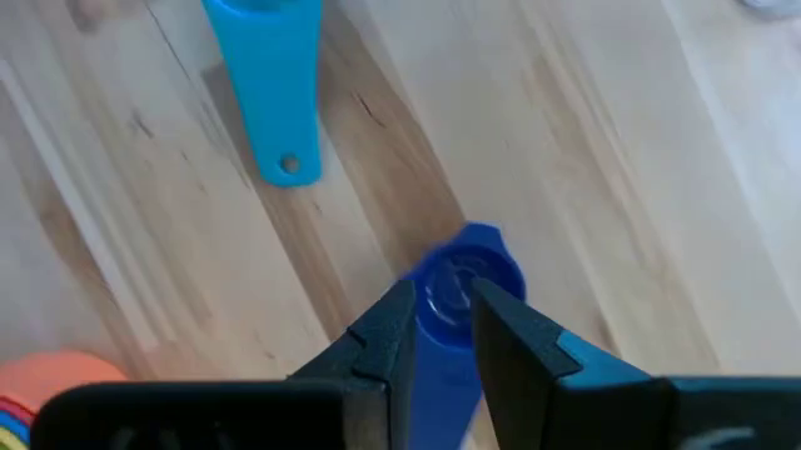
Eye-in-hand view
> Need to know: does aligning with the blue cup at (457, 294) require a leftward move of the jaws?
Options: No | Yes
No
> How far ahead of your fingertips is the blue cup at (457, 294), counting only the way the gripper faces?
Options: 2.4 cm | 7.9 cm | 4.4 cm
7.9 cm
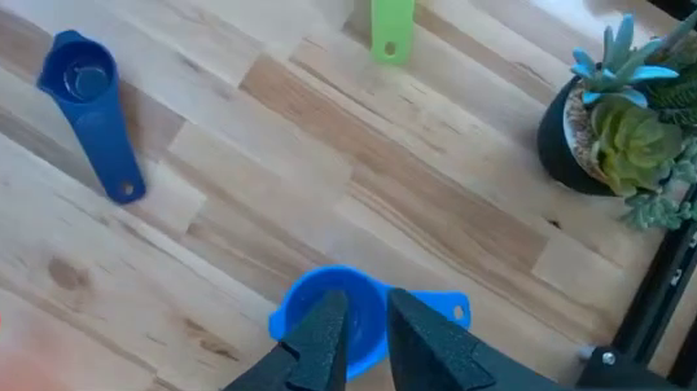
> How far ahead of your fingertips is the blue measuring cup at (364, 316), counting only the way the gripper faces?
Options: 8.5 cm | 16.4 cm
16.4 cm
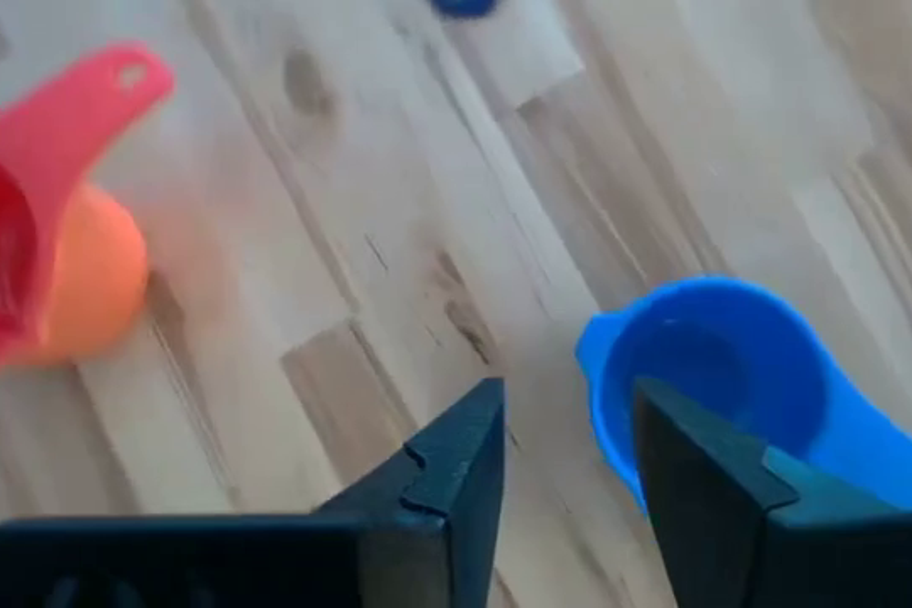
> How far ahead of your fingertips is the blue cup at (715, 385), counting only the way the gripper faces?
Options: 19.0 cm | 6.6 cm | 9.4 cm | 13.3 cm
9.4 cm
